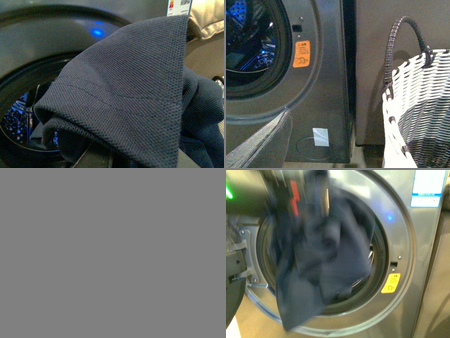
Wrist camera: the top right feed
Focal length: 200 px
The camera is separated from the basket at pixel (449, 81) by 16.1 inches.
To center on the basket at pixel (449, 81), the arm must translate right.
